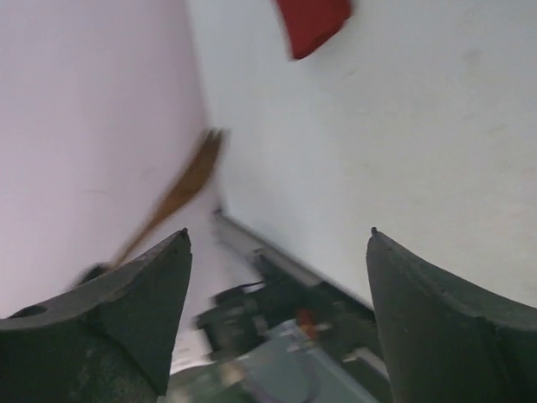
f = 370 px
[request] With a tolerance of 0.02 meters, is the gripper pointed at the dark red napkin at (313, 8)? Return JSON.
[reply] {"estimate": false}
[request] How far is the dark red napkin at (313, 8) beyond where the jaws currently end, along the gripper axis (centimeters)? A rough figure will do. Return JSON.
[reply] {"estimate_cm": 27}
